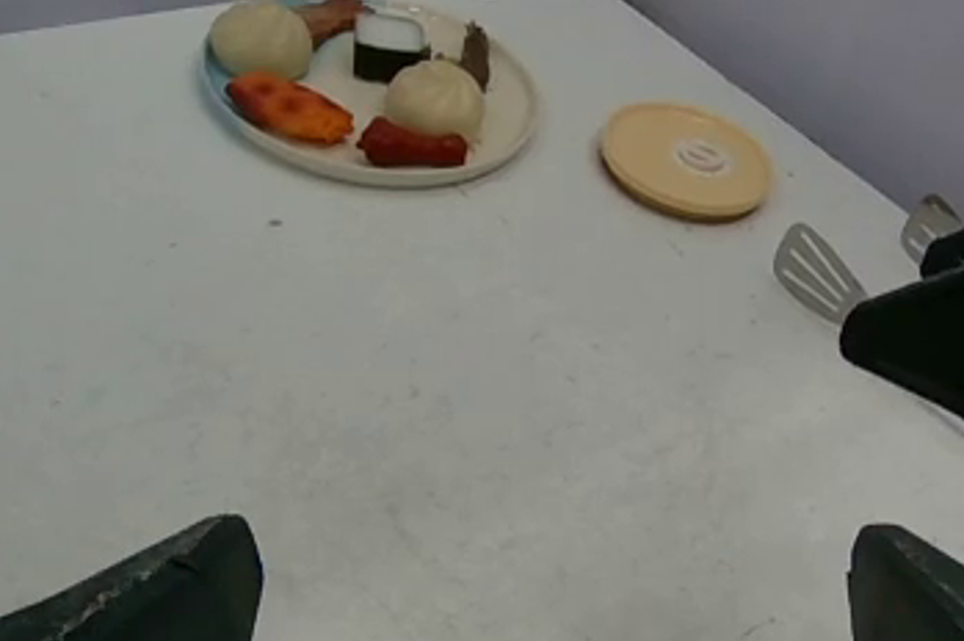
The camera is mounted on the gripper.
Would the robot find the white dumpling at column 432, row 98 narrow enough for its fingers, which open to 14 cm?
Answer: yep
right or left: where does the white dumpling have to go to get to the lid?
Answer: right
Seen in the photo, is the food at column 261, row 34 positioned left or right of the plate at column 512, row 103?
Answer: left
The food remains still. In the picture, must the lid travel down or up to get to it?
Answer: up
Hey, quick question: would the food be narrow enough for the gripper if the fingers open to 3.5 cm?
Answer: nope
